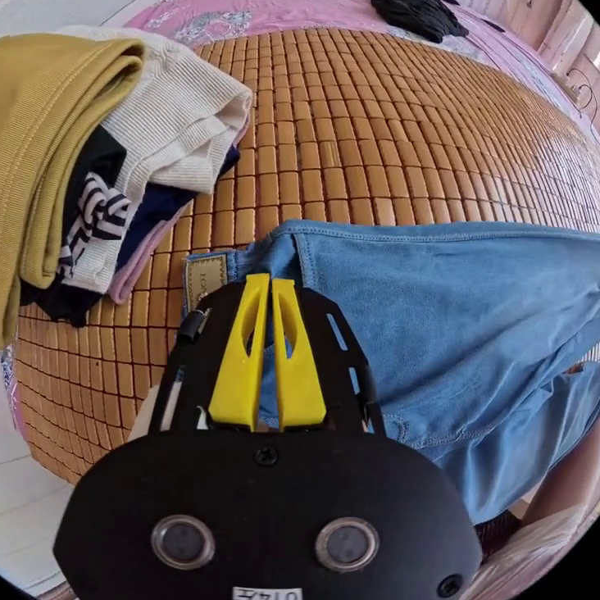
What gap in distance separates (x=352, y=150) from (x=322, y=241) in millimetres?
127

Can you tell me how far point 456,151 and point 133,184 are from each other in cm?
37.0

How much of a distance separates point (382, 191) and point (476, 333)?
177 mm

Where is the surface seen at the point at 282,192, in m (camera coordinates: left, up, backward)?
(0.017, 0.113, -0.227)

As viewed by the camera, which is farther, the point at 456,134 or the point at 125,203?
the point at 456,134

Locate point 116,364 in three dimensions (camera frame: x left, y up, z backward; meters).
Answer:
(0.206, -0.080, -0.208)

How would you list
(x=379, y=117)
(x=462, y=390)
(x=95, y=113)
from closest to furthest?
(x=95, y=113), (x=462, y=390), (x=379, y=117)

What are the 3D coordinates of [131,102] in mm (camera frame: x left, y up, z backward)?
(123, 144, -100)

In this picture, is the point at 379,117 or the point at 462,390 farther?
the point at 379,117

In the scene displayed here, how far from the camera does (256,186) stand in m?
0.227

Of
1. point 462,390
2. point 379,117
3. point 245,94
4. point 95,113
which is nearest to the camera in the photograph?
point 95,113

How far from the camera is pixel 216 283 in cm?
19.9

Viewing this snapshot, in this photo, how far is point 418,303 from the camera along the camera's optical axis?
200mm

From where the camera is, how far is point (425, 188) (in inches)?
8.92

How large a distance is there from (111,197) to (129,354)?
175 mm

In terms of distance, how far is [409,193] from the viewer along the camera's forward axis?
0.742 ft

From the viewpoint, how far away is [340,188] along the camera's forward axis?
0.226 m

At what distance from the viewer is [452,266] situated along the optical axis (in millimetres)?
211

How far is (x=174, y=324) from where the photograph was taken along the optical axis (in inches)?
8.38

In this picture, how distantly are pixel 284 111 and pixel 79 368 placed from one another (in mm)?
432

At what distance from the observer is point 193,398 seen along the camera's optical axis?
0.207 ft

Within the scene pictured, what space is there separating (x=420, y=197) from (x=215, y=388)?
0.267m

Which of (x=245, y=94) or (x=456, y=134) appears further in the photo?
(x=456, y=134)
